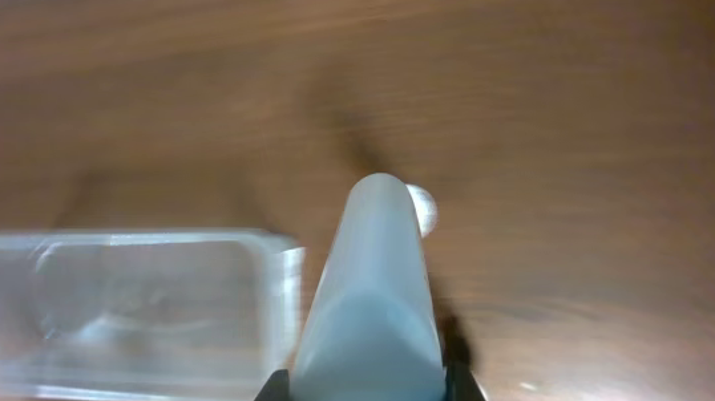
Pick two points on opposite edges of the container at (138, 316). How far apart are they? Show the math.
Physical size ≈ 18.0 cm
Edge pixels: (110, 233), (110, 400)
Size in the image = 400 − 233 = 167 px
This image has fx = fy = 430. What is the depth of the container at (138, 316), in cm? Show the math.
Distance = focal length × physical size / size in the image = 430 × 18.0 / 167 = 46.3 cm
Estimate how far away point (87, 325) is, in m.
0.460
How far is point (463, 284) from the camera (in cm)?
38.3
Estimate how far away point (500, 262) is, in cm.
37.6
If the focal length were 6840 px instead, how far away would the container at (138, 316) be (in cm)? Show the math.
Distance = focal length × physical size / size in the image = 6840 × 18.0 / 167 = 737.2 cm
